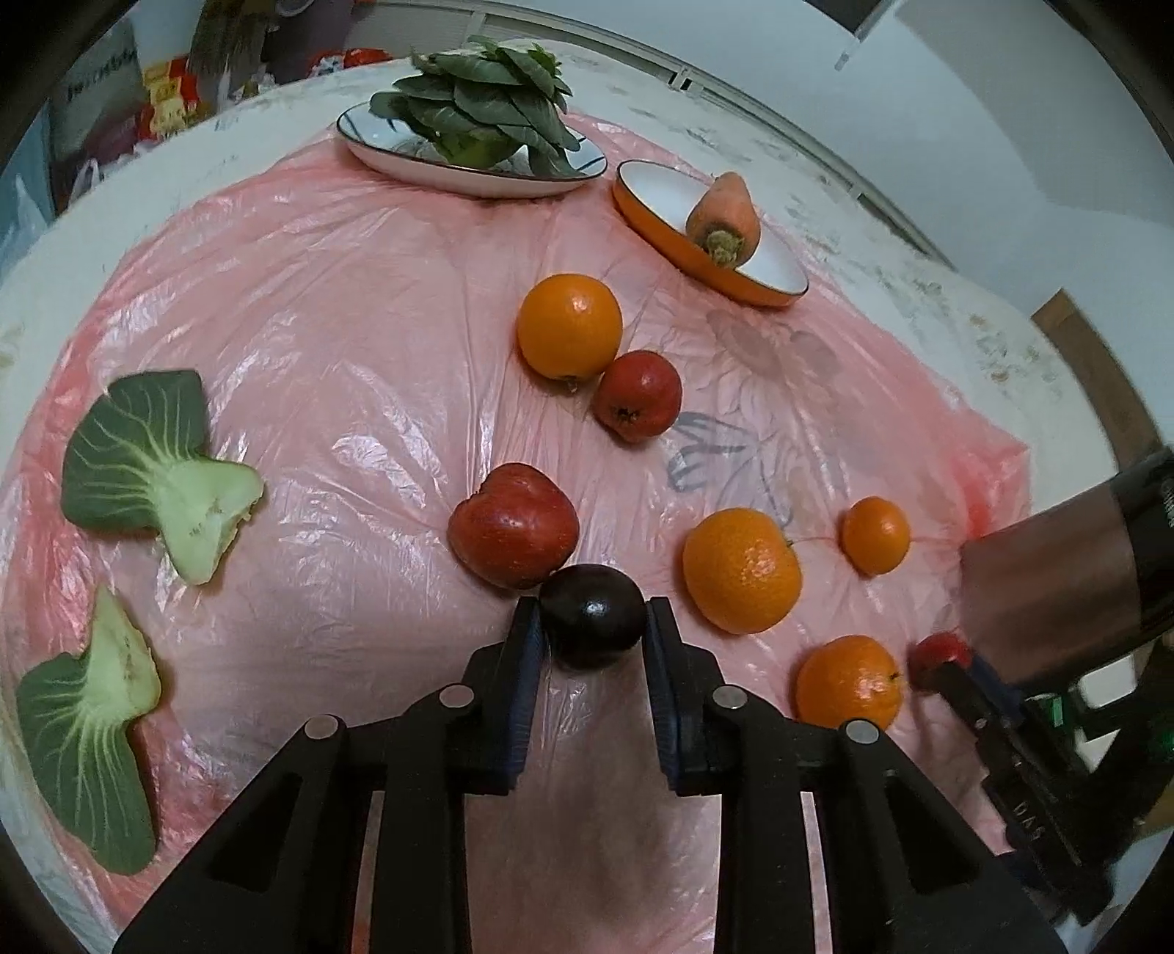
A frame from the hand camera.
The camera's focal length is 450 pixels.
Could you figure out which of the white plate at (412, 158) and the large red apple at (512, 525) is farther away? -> white plate
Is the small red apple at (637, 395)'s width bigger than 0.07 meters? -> No
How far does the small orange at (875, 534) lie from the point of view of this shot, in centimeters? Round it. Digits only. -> 18
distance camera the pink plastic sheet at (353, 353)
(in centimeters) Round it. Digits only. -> 13
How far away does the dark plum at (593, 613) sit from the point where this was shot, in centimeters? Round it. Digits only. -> 11
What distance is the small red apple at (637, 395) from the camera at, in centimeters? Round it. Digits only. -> 15
